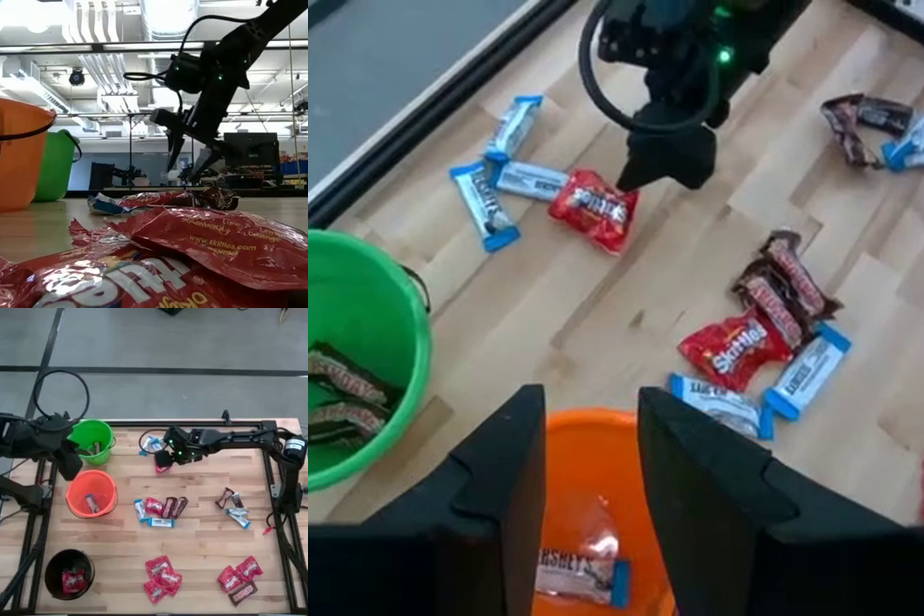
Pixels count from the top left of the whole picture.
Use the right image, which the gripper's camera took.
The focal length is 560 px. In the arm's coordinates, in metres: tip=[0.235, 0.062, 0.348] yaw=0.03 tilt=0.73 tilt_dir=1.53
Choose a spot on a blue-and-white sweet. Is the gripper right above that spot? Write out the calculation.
Blue-and-white sweet: pixel (580, 573)
Going straight down, the gripper lands at: (529, 506)
Offset right in the picture ≈ 0.038 m
Offset up in the picture ≈ -0.048 m
Picture right, in the arm's axes = (cos(yaw), sin(yaw)) = (cos(0.03), sin(0.03)) = (1.000, 0.030)
Picture up, in the arm's axes = (-sin(yaw), cos(yaw)) = (-0.030, 1.000)
Move = offset right * picture right + offset up * picture up = 0.038 * (1.000, 0.030) + (-0.048) * (-0.030, 1.000) = (0.039, -0.047) m
New position = tip + move = (0.235, 0.062) + (0.039, -0.047) = (0.274, 0.015) m
Length of the move = sqrt(0.039^2 + (-0.047)^2) = 0.061 m
Lined up (within 0.02 m)? 0.061 >= 0.02, so no
